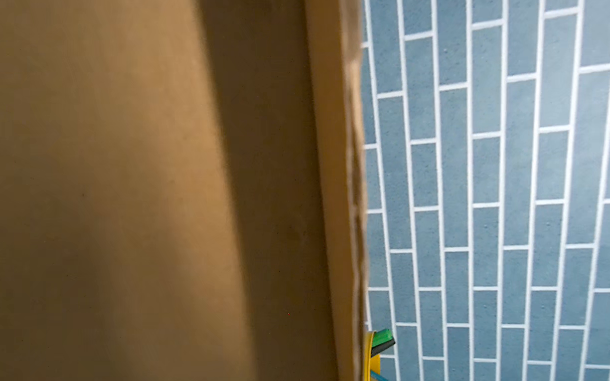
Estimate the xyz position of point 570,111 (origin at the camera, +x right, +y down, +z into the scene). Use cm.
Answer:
(33.4, -9.4, 39.6)

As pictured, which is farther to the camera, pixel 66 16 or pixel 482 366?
pixel 482 366

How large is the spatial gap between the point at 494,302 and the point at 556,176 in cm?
19.7

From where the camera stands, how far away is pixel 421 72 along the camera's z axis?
44.5 centimetres

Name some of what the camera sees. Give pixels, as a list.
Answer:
- cardboard [36, 156]

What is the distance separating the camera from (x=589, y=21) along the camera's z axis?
370mm

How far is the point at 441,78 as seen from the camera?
43.8 centimetres

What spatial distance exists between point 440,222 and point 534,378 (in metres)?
0.298

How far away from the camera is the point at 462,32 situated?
1.369ft

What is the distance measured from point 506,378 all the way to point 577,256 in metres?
0.228

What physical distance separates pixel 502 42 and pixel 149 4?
0.452 metres

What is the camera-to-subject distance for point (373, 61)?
0.461 metres

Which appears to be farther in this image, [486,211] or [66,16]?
[486,211]

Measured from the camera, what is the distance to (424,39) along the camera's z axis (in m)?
0.434

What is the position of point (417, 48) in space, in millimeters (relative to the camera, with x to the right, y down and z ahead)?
(149, -172, 439)

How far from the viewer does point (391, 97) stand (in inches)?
18.28

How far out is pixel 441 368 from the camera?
0.547 m
